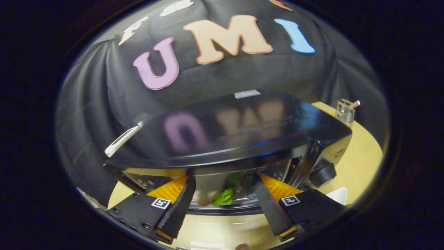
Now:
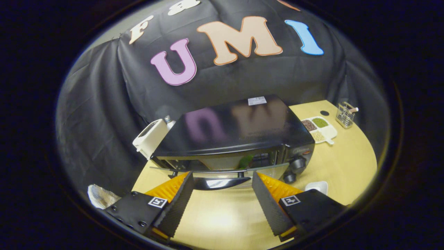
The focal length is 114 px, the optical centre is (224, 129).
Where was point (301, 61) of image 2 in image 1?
[292, 59]
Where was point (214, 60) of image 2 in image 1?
[198, 58]
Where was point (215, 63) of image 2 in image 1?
[198, 61]
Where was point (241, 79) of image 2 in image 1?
[227, 80]
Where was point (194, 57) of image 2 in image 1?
[177, 57]
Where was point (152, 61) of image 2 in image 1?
[134, 63]
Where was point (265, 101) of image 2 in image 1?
[258, 93]
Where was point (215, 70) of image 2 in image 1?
[199, 70]
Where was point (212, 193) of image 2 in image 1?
[194, 219]
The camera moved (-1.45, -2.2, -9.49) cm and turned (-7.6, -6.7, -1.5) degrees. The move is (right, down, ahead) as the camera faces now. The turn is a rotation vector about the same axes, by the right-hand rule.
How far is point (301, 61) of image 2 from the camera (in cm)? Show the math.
Same point in image 1: (292, 59)
Lens distortion: too large to triangulate
Estimated depth ≈ 38.5 cm
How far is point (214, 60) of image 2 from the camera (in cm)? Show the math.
Same point in image 1: (198, 58)
Lens distortion: too large to triangulate
Estimated depth ≈ 46.5 cm
